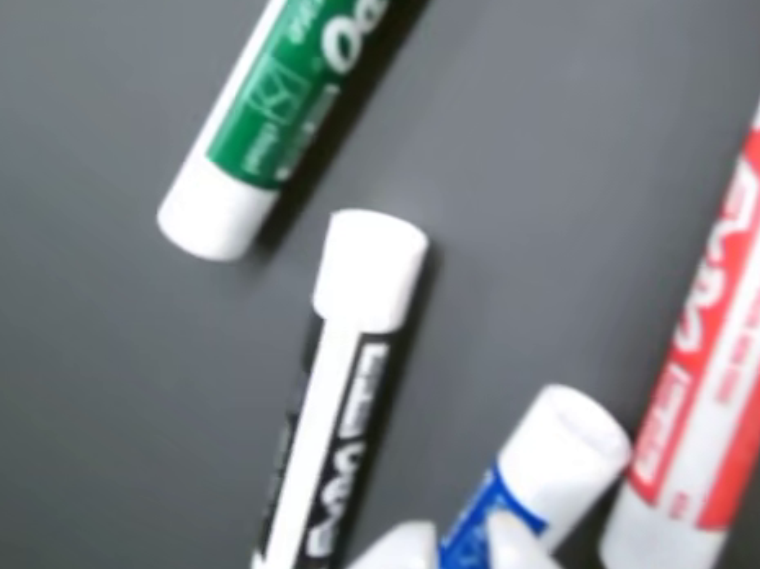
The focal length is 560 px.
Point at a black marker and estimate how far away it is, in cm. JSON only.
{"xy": [373, 255], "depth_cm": 10.4}
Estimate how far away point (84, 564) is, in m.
0.187
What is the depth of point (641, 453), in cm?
10.1
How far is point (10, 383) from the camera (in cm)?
17.3
